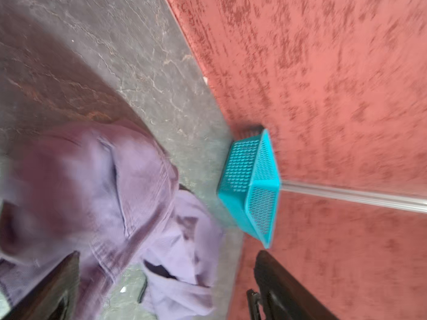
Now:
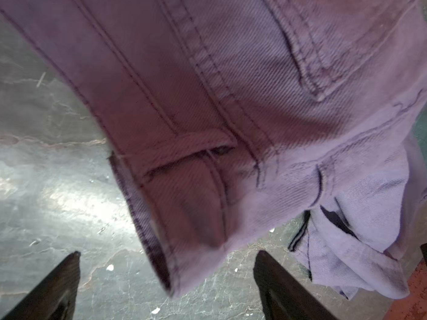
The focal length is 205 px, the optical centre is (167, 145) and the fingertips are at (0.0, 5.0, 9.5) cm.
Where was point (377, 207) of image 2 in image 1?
[176, 256]
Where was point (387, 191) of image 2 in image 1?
[175, 244]
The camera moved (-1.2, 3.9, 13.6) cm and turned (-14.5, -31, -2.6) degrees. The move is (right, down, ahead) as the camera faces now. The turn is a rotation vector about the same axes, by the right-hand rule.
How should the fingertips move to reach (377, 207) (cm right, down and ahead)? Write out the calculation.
In image 1: (176, 256)
Lens distortion: small
Corrected for the turn = (176, 256) rotated by (14.5, 31, 2.6) degrees = (290, 211)
Parallax in x = 290 - 377 = -87 px
Pixels from centre = 290 - 167 = 123 px
Depth = (focal length * move right - pixels from centre * move ahead) / parallax = (205 * (-1.2) - 123 * 13.6) / (-87) = (-246 - 1672.8) / (-87) = -1918.8 / (-87) = 22.1 cm
Right of the camera ~ 22.7 cm
Down from the camera ~ 6.3 cm
From the fingertips = (right, down, depth) - fingertips = (22.7, 6.3, 22.1) - (0.0, 5.0, 9.5) = (22.7, 1.3, 12.6) cm
Between the fingers? no
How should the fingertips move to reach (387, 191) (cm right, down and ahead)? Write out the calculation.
In image 1: (175, 244)
Lens distortion: small
Corrected for the turn = (175, 244) rotated by (14.5, 31, 2.6) degrees = (291, 199)
Parallax in x = 291 - 387 = -96 px
Pixels from centre = 291 - 167 = 124 px
Depth = (focal length * move right - pixels from centre * move ahead) / parallax = (205 * (-1.2) - 124 * 13.6) / (-96) = (-246 - 1686.4) / (-96) = -1932.4 / (-96) = 20.1 cm
Right of the camera ~ 21.6 cm
Down from the camera ~ 4.2 cm
From the fingertips = (right, down, depth) - fingertips = (21.6, 4.2, 20.1) - (0.0, 5.0, 9.5) = (21.6, -0.8, 10.6) cm
Between the fingers? no
